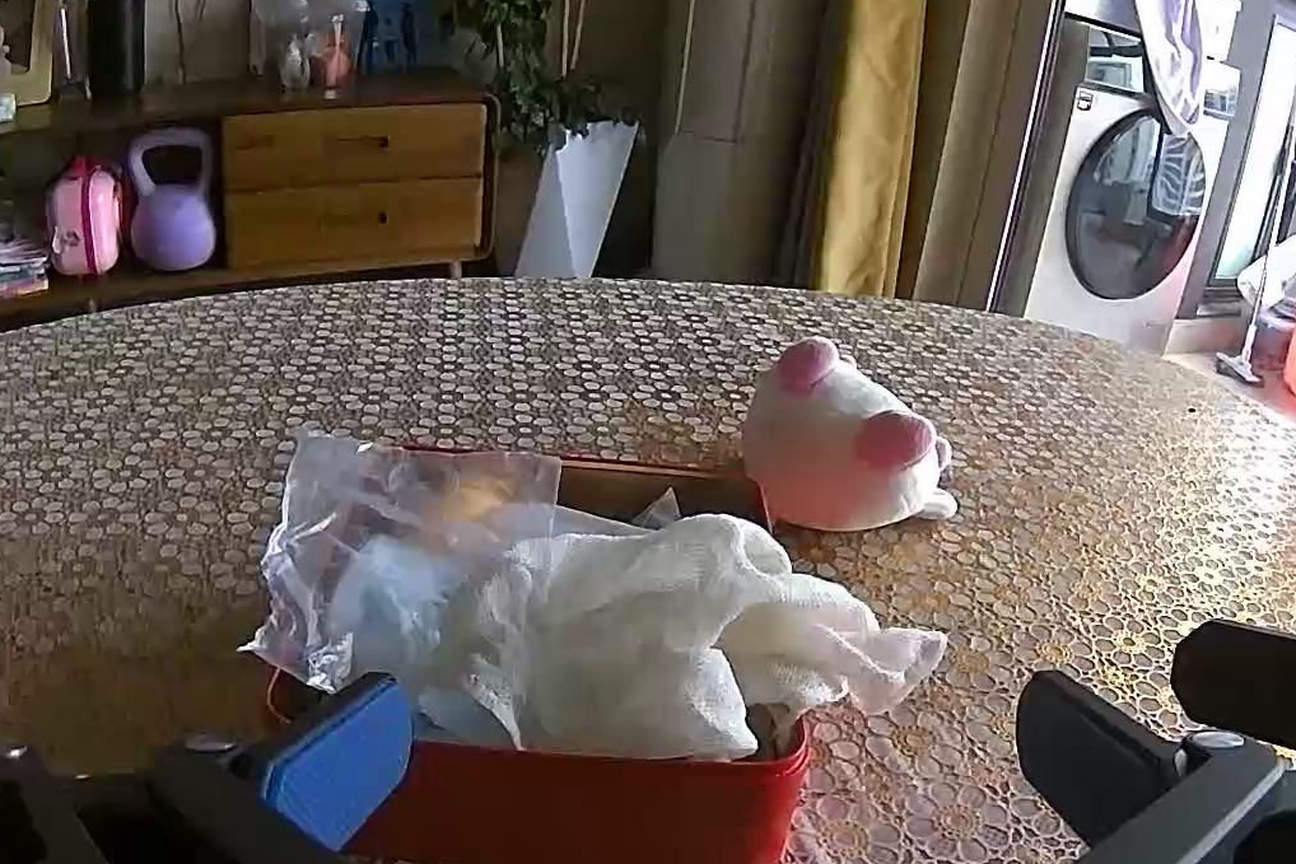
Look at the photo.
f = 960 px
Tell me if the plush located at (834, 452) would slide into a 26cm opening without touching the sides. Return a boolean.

True

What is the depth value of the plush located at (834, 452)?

47.9cm.

